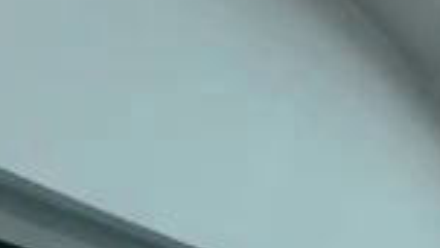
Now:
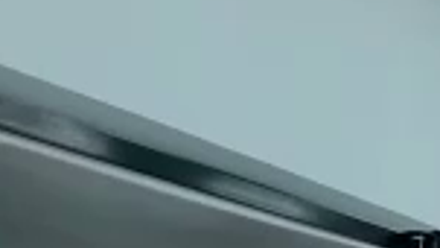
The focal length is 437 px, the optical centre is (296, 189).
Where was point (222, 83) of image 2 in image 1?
[105, 153]
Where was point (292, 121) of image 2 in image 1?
[165, 188]
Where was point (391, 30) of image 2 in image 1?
[269, 108]
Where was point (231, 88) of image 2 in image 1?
[112, 159]
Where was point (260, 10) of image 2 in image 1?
[146, 89]
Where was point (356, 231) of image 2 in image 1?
out of view
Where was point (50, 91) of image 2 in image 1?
out of view
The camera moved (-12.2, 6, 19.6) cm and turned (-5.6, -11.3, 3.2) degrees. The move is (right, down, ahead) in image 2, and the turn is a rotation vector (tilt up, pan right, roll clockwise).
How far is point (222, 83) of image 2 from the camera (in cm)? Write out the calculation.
Match in image 1: (105, 153)
Lens distortion: too large to triangulate
Estimated depth ≈ 99.7 cm
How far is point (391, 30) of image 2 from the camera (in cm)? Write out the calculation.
Match in image 1: (269, 108)
Lens distortion: too large to triangulate
Estimated depth ≈ 140.1 cm
